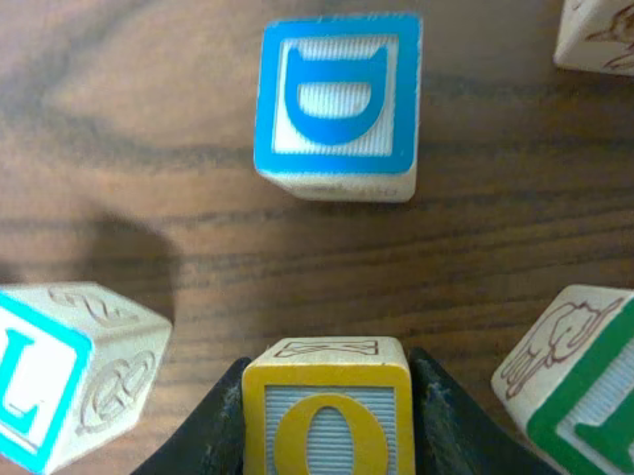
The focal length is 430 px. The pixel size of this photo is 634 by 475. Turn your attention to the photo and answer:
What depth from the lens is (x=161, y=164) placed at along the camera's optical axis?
120 millimetres

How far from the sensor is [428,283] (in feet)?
0.34

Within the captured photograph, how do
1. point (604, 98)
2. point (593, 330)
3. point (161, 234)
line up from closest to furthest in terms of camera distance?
point (593, 330) < point (604, 98) < point (161, 234)

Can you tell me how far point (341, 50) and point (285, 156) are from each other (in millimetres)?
22

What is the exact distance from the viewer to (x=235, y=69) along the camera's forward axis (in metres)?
0.12

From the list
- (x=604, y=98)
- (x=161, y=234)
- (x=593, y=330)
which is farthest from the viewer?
(x=161, y=234)

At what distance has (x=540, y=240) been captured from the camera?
9.7cm

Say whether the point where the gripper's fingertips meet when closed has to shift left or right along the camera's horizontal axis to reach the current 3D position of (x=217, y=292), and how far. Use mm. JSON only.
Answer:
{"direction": "left", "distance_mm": 27}

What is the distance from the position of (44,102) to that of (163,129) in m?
0.04

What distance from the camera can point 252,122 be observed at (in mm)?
115

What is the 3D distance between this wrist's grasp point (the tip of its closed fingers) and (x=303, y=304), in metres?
0.02

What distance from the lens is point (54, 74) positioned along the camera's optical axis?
0.429ft

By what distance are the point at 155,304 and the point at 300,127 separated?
0.223 ft

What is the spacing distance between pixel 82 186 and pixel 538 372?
0.12 m

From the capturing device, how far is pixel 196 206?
0.384 ft

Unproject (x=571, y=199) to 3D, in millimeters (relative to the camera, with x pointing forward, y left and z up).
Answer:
(97, -58, 9)

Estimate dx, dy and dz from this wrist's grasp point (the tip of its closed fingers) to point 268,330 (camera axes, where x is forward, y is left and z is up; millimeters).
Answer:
(15, 13, 11)

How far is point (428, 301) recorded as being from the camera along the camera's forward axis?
0.10 m

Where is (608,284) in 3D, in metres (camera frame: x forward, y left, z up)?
(0.094, -0.065, -0.010)

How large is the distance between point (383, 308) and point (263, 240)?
0.04 m

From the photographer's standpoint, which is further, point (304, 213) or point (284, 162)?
point (304, 213)

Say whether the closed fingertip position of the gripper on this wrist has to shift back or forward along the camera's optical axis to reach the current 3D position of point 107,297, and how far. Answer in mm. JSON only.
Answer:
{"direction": "forward", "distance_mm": 19}

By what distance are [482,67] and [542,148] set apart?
0.02 metres

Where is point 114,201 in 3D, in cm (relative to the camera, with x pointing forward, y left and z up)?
(12.3, 5.8, 1.0)

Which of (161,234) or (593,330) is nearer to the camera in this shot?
(593,330)

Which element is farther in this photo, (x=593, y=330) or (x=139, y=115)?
(x=139, y=115)

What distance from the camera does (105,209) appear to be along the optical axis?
0.404 ft
